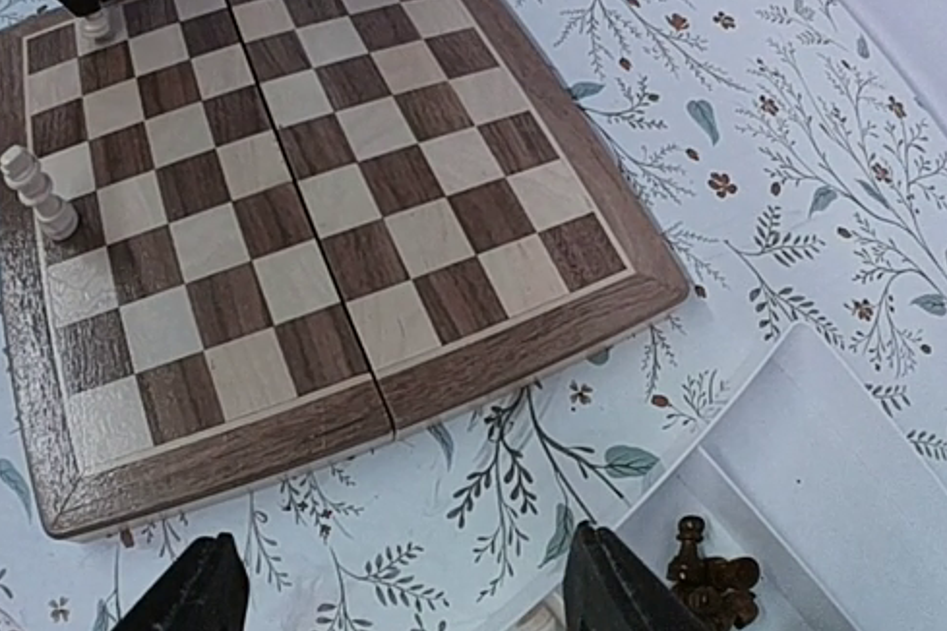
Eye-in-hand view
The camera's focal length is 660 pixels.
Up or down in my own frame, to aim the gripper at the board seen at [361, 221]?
Move the gripper down.
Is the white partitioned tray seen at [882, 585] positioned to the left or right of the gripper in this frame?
From what I can see, right.
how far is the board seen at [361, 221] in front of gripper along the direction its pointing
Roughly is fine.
Still 8 inches.
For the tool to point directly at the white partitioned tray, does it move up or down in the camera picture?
That's a move down.
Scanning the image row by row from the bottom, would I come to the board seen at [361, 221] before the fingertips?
No.
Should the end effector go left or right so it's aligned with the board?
Hmm, left.
